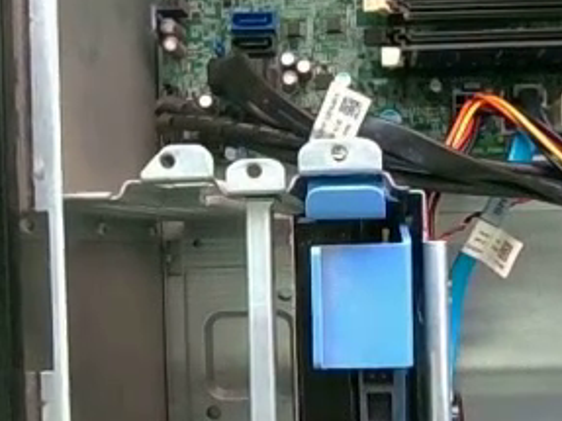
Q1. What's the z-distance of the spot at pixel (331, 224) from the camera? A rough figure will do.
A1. approx. 0.17 m

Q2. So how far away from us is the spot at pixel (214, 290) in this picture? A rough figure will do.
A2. approx. 0.32 m

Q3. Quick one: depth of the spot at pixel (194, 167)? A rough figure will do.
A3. approx. 0.17 m

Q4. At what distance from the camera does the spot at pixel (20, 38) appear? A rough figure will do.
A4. approx. 0.16 m

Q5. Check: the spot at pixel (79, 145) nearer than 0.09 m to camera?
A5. no

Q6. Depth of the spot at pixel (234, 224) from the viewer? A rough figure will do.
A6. approx. 0.32 m

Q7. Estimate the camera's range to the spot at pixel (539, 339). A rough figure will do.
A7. approx. 0.31 m

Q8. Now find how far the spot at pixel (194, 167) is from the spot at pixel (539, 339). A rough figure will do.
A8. approx. 0.20 m

